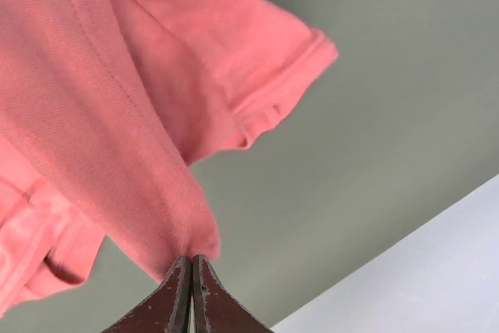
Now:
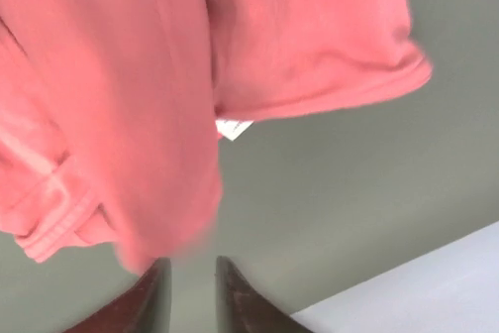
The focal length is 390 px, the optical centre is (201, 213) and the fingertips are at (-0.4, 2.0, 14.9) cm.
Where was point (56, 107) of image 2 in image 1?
out of view
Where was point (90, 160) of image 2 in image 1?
[25, 222]
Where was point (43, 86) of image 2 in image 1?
out of view
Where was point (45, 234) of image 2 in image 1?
out of view
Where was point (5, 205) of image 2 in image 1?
out of view
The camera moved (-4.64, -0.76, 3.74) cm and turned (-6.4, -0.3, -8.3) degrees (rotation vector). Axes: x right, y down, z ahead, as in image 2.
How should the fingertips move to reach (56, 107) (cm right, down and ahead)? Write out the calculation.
Same point in image 1: out of view, so can't triangulate
Depth ≈ 16.8 cm
Right of the camera = (x − centre x) × depth / focal length = (56 − 201) × 16.8 / 390 = -6.2 cm
Down from the camera = (y − centre y) × depth / focal length = (107 − 213) × 16.8 / 390 = -4.6 cm
From the fingertips = (right, down, depth) − fingertips = (-6.2, -4.6, 16.8) − (-0.4, 2.0, 14.9) = (-5.8, -6.6, 1.9) cm
Would closing now pinch that exact spot? no
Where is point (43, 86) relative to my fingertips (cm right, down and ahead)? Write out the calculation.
Same point in image 1: out of view, so can't triangulate
Depth ≈ 16.6 cm
Right of the camera = (x − centre x) × depth / focal length = (43 − 201) × 16.6 / 390 = -6.7 cm
Down from the camera = (y − centre y) × depth / focal length = (86 − 213) × 16.6 / 390 = -5.4 cm
From the fingertips = (right, down, depth) − fingertips = (-6.7, -5.4, 16.6) − (-0.4, 2.0, 14.9) = (-6.3, -7.4, 1.7) cm
Would closing now pinch that exact spot? no
